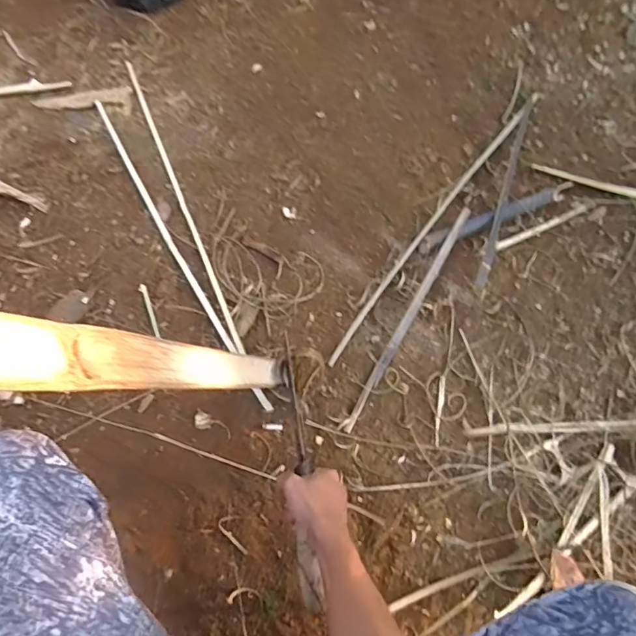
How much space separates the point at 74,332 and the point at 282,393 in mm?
519

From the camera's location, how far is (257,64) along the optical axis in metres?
1.083

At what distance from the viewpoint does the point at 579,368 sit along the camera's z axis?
0.861m

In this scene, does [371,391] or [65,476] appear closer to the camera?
[65,476]

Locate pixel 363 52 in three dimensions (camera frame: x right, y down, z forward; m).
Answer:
(0.101, -0.590, 1.097)

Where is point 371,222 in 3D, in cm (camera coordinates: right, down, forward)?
(10.3, -18.4, 95.7)

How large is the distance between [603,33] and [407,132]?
554 mm

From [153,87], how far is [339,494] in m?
0.919

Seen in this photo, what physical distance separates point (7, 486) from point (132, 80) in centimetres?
88.2

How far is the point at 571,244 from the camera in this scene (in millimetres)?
947

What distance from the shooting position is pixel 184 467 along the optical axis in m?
0.770

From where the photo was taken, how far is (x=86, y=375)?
12.60 inches

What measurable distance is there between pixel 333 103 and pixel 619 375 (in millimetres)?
759

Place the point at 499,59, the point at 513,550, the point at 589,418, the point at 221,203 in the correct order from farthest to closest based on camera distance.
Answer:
the point at 499,59 > the point at 221,203 > the point at 589,418 > the point at 513,550

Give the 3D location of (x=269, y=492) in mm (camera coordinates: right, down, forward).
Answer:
(-74, 265, 752)

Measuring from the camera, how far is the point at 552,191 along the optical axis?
0.960 meters

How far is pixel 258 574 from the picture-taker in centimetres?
71.5

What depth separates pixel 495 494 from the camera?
762mm

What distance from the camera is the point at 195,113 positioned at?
1.034 metres

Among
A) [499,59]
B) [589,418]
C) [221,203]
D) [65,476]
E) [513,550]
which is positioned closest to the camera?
[65,476]

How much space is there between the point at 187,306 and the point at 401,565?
540 millimetres

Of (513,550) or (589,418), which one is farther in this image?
(589,418)

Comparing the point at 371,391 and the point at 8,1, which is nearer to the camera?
the point at 371,391
